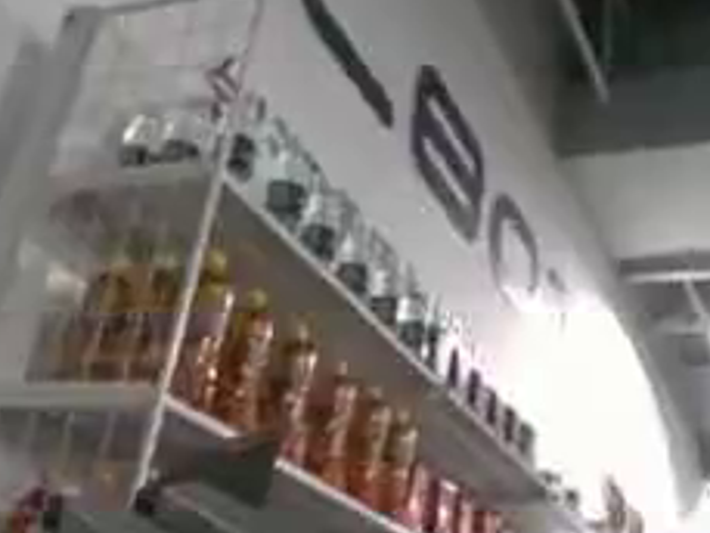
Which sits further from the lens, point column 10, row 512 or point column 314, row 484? Point column 314, row 484.
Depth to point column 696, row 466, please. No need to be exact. Roughly 536cm.
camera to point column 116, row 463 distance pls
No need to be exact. Roughly 114cm.
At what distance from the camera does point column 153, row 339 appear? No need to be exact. Roughly 116cm.
